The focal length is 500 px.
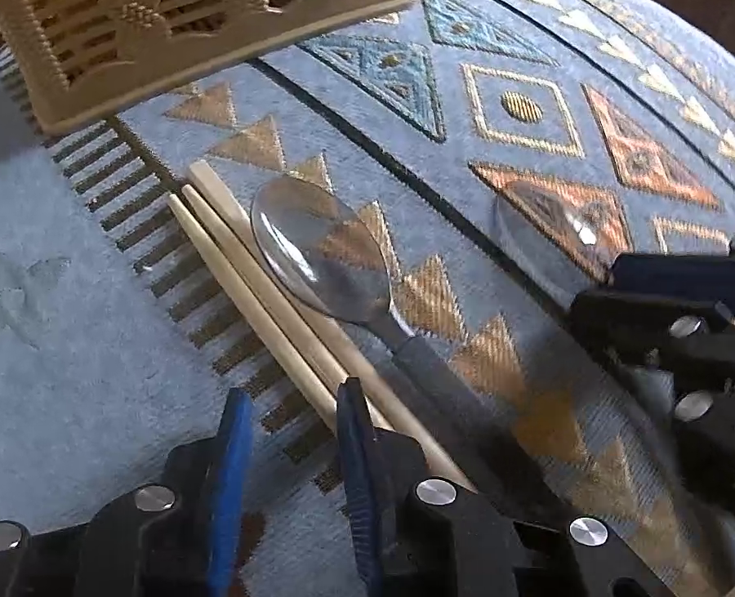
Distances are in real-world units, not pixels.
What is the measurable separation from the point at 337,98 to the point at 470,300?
0.09 m

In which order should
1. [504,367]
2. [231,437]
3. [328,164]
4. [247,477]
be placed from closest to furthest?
1. [231,437]
2. [247,477]
3. [504,367]
4. [328,164]

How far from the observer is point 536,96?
199 mm

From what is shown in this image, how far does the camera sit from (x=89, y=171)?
0.16 metres

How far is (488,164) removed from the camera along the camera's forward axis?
0.585ft

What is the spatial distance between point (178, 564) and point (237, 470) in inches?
1.16

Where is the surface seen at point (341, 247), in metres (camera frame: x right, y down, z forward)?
(-0.008, -0.016, 0.157)

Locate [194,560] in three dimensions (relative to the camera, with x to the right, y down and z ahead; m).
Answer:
(-0.025, 0.040, 0.065)

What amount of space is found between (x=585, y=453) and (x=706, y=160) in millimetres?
165

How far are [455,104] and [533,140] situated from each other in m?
0.04

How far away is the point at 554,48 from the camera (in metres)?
0.22

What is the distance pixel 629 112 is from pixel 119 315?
9.14 inches

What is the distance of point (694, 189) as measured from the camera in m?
0.19

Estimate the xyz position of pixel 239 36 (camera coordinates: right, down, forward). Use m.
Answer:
(-0.049, -0.107, 0.180)

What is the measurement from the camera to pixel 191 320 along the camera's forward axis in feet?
0.47

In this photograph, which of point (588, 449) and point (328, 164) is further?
point (328, 164)

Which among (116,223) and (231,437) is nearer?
(231,437)

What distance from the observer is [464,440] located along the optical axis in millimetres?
136

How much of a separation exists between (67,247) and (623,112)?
0.792 ft

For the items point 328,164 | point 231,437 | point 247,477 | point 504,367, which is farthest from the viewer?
point 328,164

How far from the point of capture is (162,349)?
0.14 metres

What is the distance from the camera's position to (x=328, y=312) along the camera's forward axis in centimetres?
14.7

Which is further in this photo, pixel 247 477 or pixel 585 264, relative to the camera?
pixel 585 264
